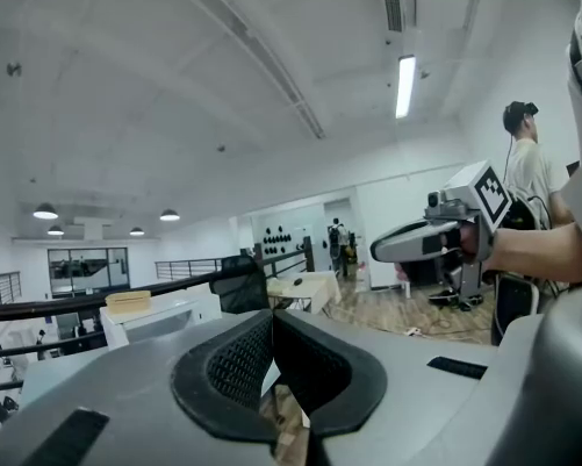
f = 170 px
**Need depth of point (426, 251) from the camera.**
Depth: 17.2 centimeters.

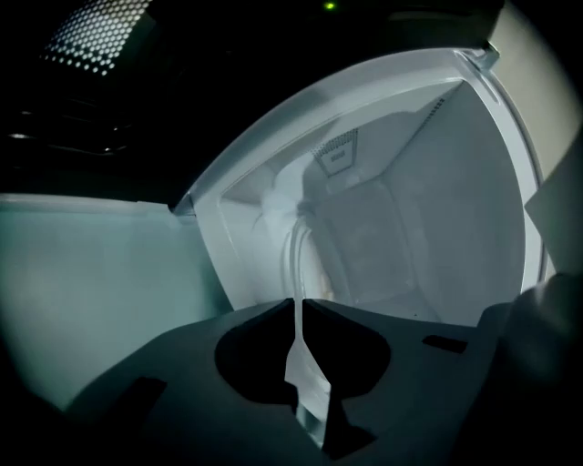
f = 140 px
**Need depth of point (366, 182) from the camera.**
Depth: 26.4 centimeters.

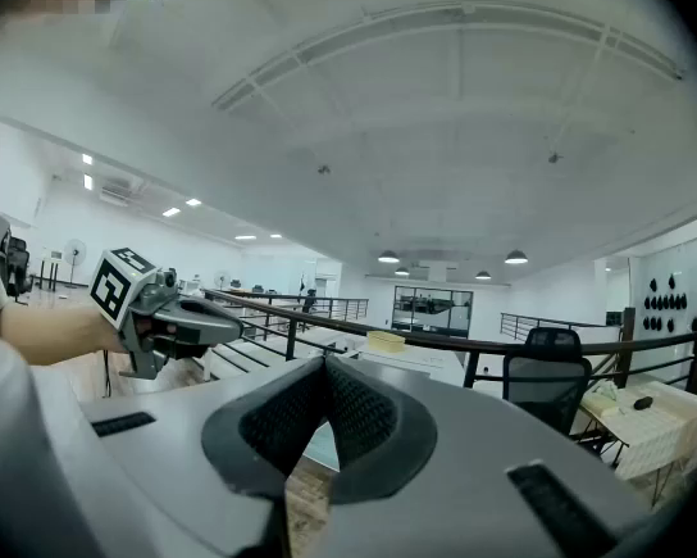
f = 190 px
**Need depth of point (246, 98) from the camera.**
Depth: 156.2 centimeters.

